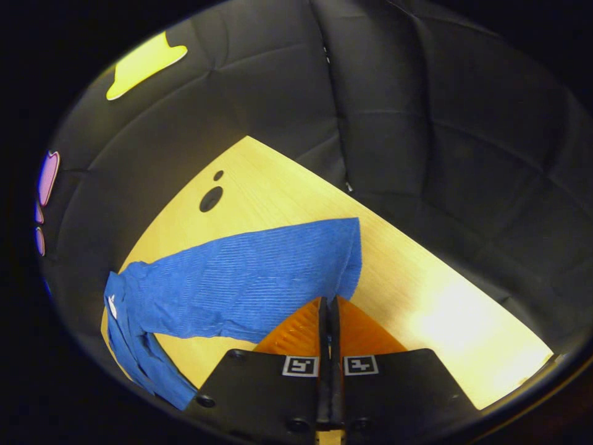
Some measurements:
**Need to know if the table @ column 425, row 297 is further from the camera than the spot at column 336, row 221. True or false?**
False.

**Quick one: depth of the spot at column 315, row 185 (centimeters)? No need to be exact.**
22 cm.

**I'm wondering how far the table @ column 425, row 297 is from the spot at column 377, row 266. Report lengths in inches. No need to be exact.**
2 in.

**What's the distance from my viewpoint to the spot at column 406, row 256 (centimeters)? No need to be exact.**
14 cm.

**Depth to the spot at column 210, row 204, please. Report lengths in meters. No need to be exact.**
0.29 m.

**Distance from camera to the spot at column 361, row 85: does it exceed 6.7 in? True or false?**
True.

